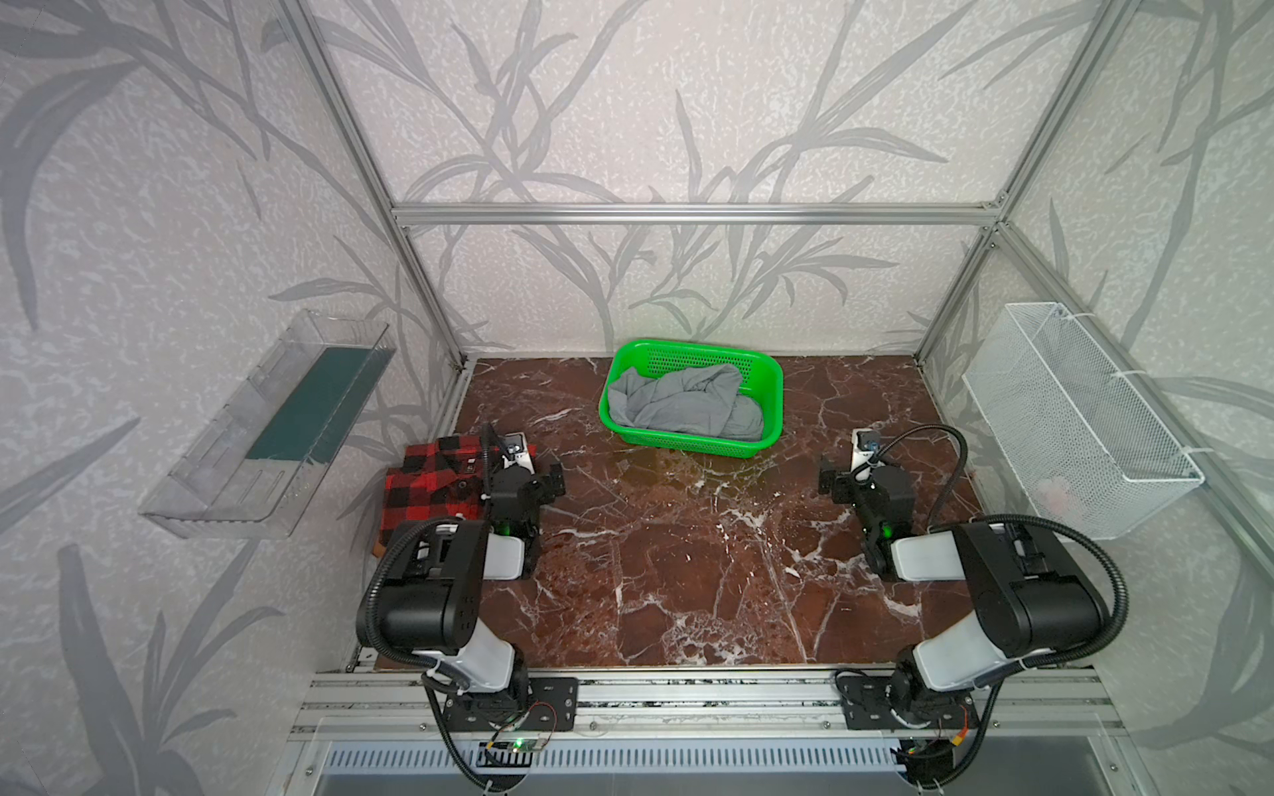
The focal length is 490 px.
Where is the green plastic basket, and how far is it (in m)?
(699, 399), 1.093 m
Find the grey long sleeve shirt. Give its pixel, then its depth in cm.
(705, 400), 109.2 cm
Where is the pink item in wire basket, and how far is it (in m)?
(1052, 490), 0.760 m
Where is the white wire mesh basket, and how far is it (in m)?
(1065, 452), 0.817 m
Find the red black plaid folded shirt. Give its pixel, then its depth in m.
(444, 477), 0.916 m
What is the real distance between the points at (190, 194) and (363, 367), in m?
0.27
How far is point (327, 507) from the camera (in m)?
0.83
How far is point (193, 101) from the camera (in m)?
0.59
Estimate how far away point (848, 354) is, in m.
1.28
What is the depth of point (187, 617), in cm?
58.6
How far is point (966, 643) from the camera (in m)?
0.56
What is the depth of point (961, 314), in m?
1.15
